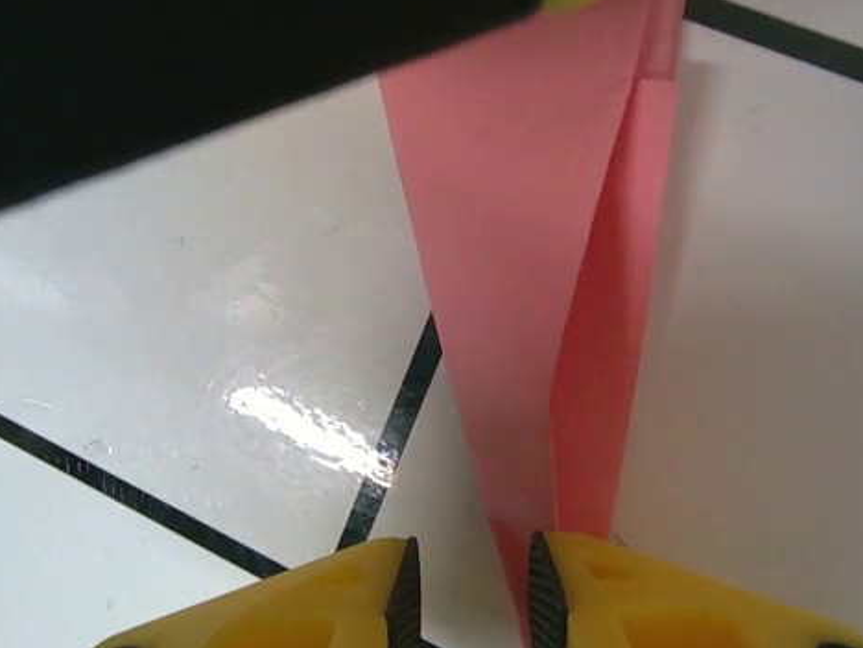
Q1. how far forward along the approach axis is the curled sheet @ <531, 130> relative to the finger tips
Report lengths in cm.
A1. 2.7 centimetres

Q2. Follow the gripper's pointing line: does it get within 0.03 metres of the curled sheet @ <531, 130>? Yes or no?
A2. no

